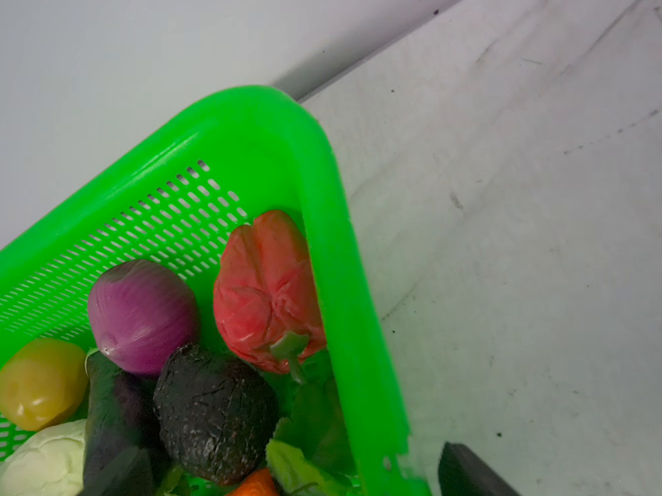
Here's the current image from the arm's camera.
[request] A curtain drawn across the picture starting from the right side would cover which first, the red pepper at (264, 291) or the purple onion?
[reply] The red pepper.
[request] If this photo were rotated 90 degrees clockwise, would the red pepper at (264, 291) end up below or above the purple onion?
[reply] Below.
